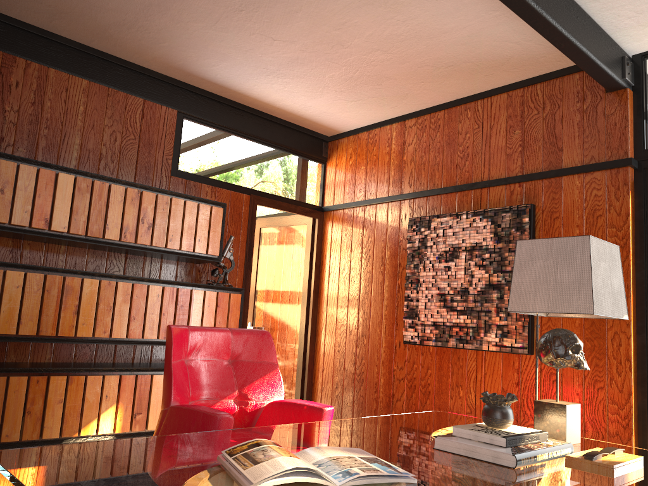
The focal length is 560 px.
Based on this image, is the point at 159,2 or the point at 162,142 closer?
the point at 159,2

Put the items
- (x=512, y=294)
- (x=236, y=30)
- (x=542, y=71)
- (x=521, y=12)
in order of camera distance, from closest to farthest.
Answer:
(x=512, y=294) → (x=521, y=12) → (x=236, y=30) → (x=542, y=71)

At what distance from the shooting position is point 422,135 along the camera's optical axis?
4026 millimetres

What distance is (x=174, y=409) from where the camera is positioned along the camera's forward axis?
222cm

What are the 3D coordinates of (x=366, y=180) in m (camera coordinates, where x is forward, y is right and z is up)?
(4.37, 0.33, 0.49)

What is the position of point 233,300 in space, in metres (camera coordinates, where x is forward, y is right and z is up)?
(3.66, -0.59, -0.37)

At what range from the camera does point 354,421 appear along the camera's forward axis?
2.20 meters

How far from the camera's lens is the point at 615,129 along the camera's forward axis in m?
3.04

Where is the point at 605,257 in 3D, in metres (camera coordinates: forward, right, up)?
(2.01, 1.01, -0.05)

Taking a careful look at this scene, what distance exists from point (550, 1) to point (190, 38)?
1926 millimetres

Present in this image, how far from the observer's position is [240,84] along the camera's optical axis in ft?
12.5

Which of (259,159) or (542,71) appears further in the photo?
(259,159)

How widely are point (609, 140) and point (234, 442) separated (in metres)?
2.56

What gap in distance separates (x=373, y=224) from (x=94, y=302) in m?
2.07

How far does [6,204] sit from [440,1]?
2347mm

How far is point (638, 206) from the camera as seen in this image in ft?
9.69

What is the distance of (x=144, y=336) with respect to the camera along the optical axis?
323cm

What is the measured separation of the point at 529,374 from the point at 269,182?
91.2 inches

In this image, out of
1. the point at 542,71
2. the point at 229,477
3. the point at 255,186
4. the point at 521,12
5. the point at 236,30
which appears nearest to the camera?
the point at 229,477

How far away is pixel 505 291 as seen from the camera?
330 cm

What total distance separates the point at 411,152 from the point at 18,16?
2590 mm

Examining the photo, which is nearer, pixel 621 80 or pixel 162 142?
pixel 621 80

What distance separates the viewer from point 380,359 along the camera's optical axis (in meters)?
4.01
